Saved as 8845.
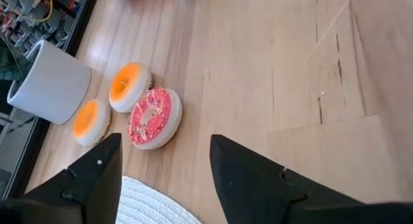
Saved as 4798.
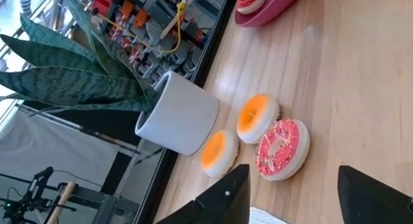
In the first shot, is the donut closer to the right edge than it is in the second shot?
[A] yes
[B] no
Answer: B
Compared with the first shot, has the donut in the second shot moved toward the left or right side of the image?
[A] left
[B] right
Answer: B
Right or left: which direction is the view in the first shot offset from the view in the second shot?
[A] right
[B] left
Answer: A
